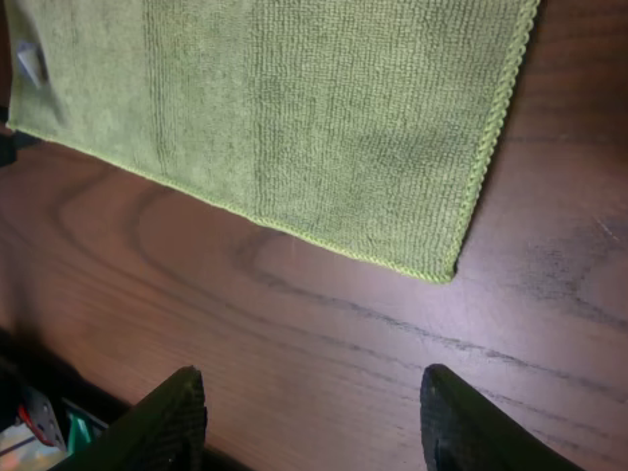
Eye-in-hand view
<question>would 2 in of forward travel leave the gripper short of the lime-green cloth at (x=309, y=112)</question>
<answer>Yes.</answer>
